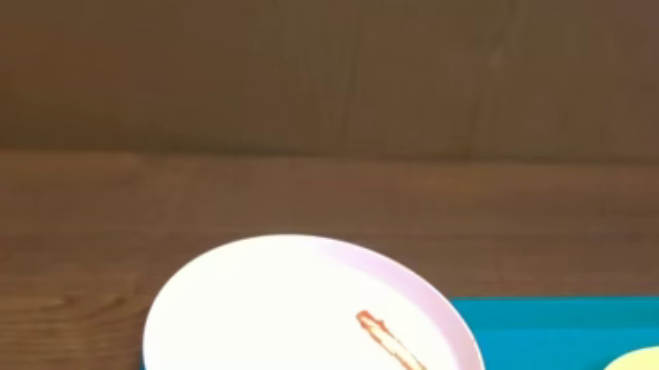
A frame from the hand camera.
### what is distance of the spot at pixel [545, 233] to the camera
0.533 m

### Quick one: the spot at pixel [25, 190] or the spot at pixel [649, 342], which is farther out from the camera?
the spot at pixel [25, 190]

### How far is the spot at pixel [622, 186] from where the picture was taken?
0.647 m

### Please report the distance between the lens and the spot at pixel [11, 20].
0.519 m

